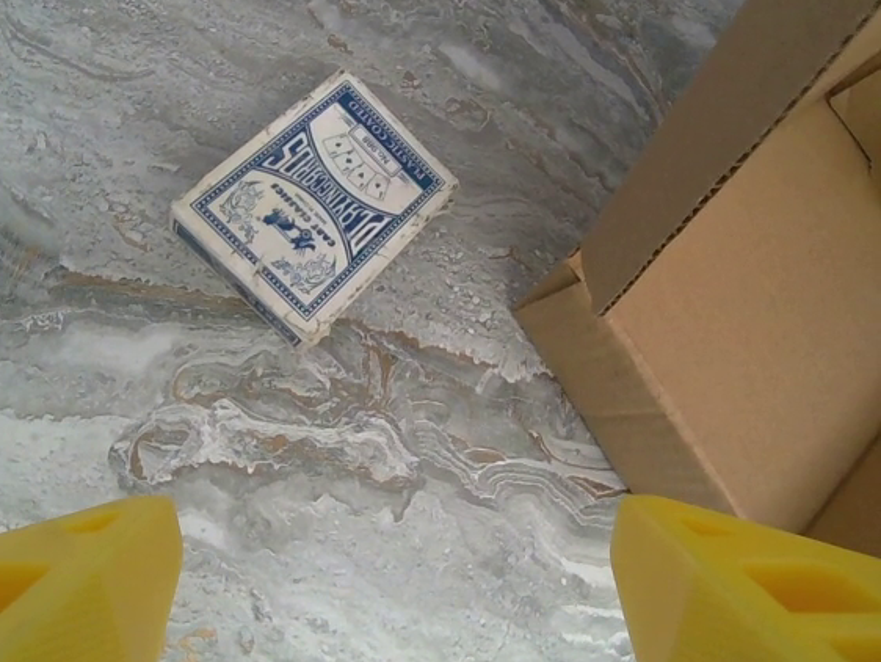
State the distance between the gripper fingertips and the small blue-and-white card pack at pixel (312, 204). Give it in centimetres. 14.6 cm
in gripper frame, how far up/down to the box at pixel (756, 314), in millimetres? down 61 mm
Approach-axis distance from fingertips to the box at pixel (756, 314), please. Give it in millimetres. 193 mm
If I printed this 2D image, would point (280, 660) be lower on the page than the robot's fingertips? yes
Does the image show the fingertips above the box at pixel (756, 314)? no
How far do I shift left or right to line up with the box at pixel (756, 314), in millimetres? right 173 mm
